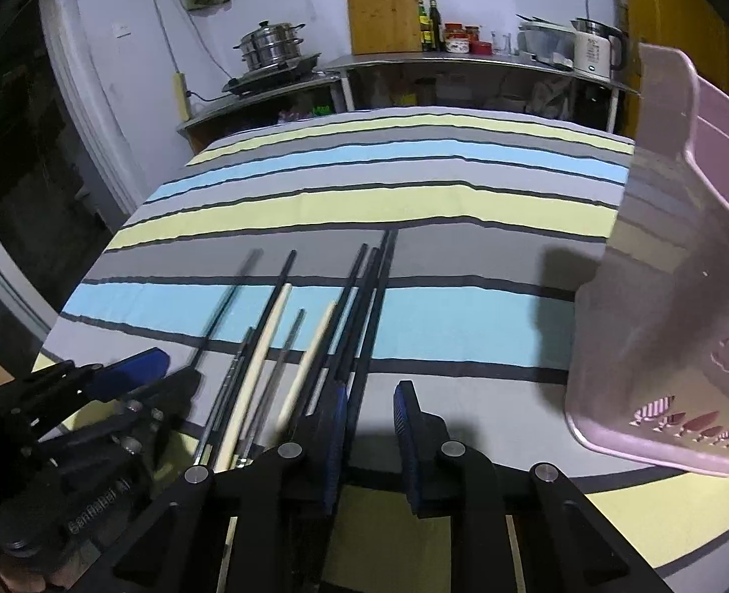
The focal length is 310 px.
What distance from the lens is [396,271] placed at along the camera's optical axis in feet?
0.57

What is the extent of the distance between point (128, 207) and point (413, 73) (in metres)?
1.34

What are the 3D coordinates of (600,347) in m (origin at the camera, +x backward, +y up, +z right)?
(-0.093, -0.018, 0.093)

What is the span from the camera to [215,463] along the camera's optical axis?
116 millimetres

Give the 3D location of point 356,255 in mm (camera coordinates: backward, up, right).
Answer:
(-189, 25, -5)

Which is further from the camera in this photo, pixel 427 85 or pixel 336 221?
pixel 427 85

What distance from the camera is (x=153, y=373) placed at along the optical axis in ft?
0.47

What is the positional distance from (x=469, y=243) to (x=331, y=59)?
1.46 metres

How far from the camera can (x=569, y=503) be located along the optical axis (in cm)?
4.7

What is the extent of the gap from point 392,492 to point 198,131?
4.875ft

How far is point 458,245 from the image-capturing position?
17.9 cm

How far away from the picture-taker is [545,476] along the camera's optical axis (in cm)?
5.8

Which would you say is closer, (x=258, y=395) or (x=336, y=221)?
(x=258, y=395)

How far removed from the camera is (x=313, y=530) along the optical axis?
93mm

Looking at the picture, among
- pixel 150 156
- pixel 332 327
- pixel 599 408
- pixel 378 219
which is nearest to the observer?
pixel 599 408

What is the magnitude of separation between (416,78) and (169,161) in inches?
43.48

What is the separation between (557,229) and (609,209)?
7.4 centimetres

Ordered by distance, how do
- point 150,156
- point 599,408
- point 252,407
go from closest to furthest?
point 599,408 < point 252,407 < point 150,156

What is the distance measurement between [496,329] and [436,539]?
98mm

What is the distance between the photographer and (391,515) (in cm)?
9.4

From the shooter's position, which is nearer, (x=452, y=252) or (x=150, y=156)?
(x=452, y=252)

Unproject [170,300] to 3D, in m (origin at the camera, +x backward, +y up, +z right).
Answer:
(-0.200, -0.001, -0.147)

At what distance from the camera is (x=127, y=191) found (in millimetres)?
913
